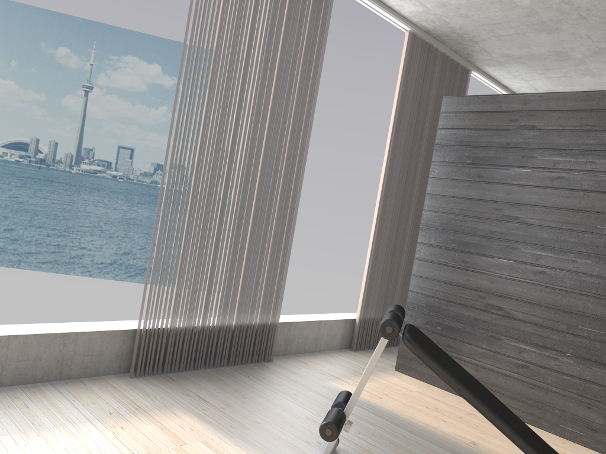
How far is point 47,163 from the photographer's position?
29918 mm

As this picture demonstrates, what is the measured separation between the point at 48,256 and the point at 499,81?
30145 mm

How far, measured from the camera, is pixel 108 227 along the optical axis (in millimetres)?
31033

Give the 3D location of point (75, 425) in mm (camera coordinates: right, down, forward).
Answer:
(-1003, 878, 2313)

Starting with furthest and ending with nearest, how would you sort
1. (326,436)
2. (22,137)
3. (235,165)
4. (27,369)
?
(22,137) > (235,165) > (27,369) > (326,436)

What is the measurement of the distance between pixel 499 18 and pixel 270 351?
299 centimetres

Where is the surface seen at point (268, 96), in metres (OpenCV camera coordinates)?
(-0.22, -0.85, 3.40)

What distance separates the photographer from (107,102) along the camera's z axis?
100 feet

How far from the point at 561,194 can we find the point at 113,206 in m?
30.5

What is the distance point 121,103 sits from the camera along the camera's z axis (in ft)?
101

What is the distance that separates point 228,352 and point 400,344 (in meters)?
1.36

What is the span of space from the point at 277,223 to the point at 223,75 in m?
1.04

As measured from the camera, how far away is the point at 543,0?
3.52 m

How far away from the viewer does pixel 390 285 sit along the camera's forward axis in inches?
184

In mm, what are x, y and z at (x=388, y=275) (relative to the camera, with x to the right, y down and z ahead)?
(754, 425, 4627)

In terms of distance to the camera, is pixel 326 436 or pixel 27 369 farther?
pixel 27 369

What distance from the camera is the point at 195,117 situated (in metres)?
3.04

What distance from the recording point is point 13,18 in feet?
94.9

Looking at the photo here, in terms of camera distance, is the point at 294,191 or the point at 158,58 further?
the point at 158,58

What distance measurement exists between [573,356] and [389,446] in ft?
4.50

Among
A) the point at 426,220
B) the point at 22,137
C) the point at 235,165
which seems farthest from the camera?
the point at 22,137

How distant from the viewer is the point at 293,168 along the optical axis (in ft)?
12.0

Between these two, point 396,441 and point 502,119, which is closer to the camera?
point 396,441
